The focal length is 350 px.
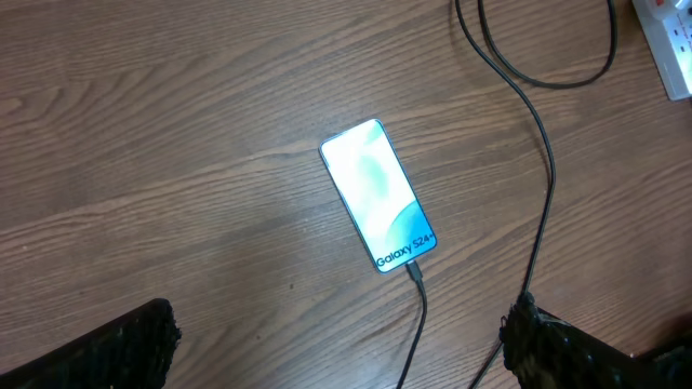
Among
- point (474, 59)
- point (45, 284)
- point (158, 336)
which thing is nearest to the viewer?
point (158, 336)

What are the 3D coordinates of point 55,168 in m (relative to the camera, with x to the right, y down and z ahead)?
(-0.290, -0.027, 0.346)

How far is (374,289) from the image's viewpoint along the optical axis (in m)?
0.386

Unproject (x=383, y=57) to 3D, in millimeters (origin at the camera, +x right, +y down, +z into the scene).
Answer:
(42, -158, 404)

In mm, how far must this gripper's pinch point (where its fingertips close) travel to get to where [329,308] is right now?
296

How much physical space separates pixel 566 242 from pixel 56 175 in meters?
0.566

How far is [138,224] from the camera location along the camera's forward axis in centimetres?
35.4

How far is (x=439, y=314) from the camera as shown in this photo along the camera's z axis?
1.295 ft

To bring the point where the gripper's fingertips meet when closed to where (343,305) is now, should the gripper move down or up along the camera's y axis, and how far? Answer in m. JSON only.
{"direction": "down", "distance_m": 0.085}

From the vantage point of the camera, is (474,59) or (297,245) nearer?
(297,245)

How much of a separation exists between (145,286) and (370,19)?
378 millimetres

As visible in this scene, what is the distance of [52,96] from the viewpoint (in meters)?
0.350

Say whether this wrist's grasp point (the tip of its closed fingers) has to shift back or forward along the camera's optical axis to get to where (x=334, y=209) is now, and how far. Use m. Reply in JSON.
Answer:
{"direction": "forward", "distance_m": 0.289}

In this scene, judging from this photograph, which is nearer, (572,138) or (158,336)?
(158,336)

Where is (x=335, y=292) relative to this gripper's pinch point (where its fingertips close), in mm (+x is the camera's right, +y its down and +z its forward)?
(-11, 71, 284)

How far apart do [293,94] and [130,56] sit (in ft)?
0.566

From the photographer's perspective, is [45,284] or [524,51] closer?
[45,284]

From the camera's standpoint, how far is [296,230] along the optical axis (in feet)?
1.237

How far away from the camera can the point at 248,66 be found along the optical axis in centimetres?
38.1

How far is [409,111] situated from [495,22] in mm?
163

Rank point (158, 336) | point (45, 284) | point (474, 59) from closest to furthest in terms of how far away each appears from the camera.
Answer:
point (158, 336)
point (45, 284)
point (474, 59)

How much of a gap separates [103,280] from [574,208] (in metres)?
0.533

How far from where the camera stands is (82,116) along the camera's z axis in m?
0.353

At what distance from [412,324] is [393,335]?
0.025 m

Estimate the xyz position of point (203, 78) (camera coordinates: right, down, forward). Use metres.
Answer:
(-0.153, -0.125, 0.373)

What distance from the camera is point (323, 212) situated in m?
0.382

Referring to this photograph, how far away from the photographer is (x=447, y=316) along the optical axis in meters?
0.396
